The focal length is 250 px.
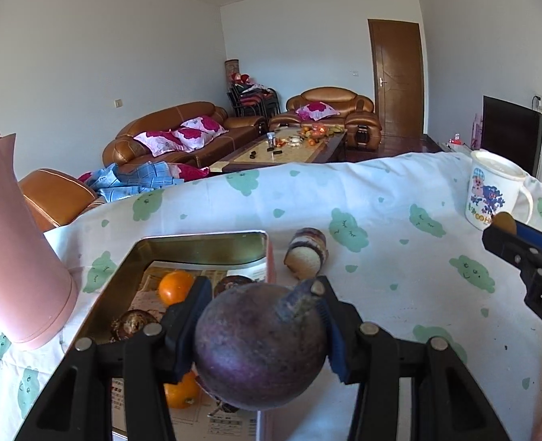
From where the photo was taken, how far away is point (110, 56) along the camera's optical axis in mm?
1859

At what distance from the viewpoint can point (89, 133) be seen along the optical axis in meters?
1.91

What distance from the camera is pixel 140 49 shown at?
219.5 centimetres

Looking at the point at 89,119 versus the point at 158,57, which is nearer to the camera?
the point at 89,119

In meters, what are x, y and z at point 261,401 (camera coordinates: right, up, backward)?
(-0.002, -0.061, -0.066)

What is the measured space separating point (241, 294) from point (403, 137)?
15.163 ft

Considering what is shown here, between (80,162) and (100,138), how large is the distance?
0.36 m

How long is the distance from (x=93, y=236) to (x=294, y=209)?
28.1 centimetres

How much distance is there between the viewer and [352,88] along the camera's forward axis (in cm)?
354.6

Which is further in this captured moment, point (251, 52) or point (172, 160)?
point (251, 52)

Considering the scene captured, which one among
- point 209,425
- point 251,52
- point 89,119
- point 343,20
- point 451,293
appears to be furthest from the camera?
point 251,52

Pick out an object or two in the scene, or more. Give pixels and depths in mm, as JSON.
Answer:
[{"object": "large dark purple fruit", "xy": [260, 346], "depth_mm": 67}, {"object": "pink tin box", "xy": [196, 244], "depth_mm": 250}]

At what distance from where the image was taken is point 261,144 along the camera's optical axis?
6.518ft

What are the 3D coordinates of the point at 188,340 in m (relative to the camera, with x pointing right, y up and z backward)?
(-0.029, -0.042, -0.076)

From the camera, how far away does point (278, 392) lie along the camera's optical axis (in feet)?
0.22

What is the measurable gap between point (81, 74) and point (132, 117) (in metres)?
0.87

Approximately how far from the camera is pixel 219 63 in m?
3.67

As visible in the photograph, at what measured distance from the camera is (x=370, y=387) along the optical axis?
5.1 cm
